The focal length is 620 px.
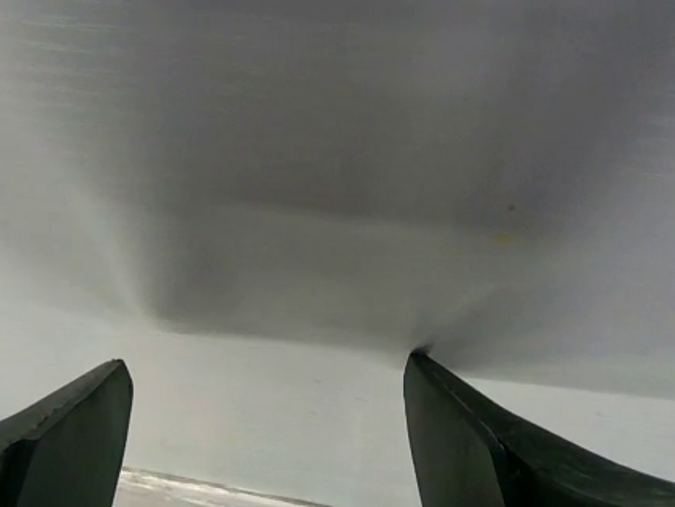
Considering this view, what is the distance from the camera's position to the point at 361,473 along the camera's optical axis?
258mm

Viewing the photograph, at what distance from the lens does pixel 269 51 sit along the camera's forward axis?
75 millimetres

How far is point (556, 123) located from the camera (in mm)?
79

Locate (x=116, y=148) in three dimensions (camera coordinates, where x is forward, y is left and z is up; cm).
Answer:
(9.4, 3.4, 1.6)

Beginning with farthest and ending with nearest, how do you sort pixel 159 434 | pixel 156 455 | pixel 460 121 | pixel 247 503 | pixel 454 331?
pixel 247 503 > pixel 156 455 > pixel 159 434 > pixel 454 331 > pixel 460 121

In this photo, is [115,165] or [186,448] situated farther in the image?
[186,448]

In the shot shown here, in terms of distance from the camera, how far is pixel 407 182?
9.2 cm

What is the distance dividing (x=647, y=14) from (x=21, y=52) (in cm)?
7.4

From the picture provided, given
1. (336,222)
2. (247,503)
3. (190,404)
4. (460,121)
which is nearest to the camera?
(460,121)

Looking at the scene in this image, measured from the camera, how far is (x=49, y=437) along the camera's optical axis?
9.3cm

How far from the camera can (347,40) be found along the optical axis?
0.072m

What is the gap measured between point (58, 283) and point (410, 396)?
0.086m

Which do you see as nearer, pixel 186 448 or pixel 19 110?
pixel 19 110

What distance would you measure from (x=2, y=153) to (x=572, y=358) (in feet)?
0.388

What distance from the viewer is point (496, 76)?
0.074 meters

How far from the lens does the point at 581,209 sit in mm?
92

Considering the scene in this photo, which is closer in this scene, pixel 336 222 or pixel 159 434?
pixel 336 222

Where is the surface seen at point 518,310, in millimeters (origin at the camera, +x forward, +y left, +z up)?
(120, -34, -11)

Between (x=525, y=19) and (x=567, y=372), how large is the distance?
9.6 centimetres

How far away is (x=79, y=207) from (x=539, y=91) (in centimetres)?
8.0

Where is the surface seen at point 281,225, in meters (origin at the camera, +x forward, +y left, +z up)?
(0.107, 0.010, 0.005)

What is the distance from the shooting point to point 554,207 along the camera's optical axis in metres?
0.093
